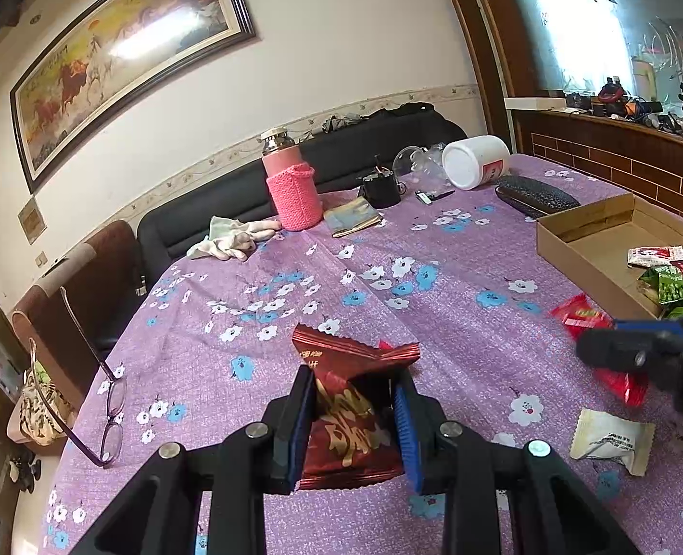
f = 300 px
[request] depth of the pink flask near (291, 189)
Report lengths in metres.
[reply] 0.483
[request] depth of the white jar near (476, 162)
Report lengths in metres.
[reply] 0.413
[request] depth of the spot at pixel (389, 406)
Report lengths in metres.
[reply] 0.101
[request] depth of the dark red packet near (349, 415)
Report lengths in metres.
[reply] 0.092
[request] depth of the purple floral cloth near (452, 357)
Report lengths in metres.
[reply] 0.194
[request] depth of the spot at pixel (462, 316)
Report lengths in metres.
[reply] 0.228
